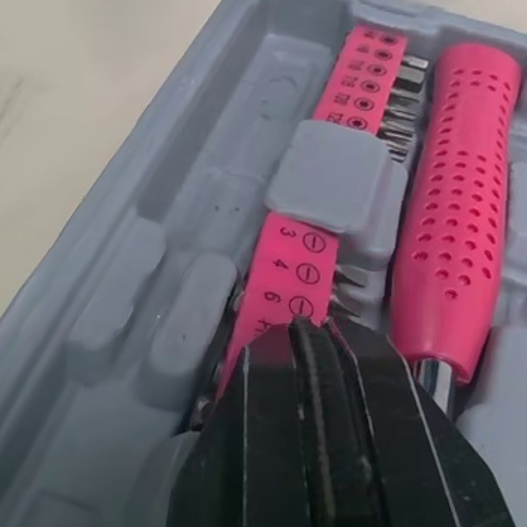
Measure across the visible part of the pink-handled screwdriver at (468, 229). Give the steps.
Real size ≈ 2.1 cm
Opposite edges: (406, 217), (503, 236)
Apparent size = sqrt((503 - 406)^2 + (236 - 217)^2) = 99 px
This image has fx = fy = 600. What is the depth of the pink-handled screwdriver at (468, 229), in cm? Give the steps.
Depth = focal length * real size / apparent size = 600 * 2.1 / 99 = 12.7 cm
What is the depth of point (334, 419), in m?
0.066
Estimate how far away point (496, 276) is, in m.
0.120
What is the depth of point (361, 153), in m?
0.134
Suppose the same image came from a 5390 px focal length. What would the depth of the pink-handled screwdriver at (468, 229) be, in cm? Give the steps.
Depth = focal length * real size / apparent size = 5390 * 2.1 / 99 = 114.3 cm
